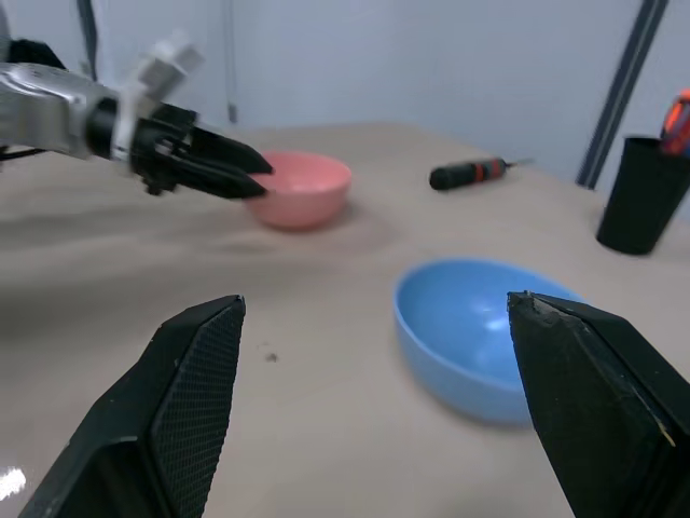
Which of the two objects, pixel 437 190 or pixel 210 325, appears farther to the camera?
pixel 437 190

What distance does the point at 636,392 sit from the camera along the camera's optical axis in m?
0.06

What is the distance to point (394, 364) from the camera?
0.29 m

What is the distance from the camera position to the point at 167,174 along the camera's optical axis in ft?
1.07

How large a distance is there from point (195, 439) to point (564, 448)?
0.06 m

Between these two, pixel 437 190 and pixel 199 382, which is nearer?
pixel 199 382

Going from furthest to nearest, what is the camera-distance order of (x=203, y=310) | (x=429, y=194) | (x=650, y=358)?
(x=429, y=194), (x=203, y=310), (x=650, y=358)

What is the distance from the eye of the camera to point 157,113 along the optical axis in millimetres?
329

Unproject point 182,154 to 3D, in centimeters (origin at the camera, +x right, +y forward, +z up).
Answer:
(-11.9, 32.3, 7.9)

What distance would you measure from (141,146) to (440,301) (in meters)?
0.25

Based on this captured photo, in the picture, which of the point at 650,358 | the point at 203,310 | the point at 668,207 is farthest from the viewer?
the point at 668,207

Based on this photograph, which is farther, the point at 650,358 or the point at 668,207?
the point at 668,207

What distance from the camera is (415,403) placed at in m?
0.26

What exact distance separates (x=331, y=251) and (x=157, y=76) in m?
0.21

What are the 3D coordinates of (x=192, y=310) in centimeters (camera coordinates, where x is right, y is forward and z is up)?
(-3.0, 8.7, -1.1)

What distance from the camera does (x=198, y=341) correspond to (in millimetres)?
73

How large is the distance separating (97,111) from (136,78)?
1.54 inches

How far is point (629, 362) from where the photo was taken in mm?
64

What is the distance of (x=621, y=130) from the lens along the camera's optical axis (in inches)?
31.75

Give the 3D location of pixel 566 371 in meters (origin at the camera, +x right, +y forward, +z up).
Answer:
(0.040, 0.074, -0.020)

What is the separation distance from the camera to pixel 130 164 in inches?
12.71

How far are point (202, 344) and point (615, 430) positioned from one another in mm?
66
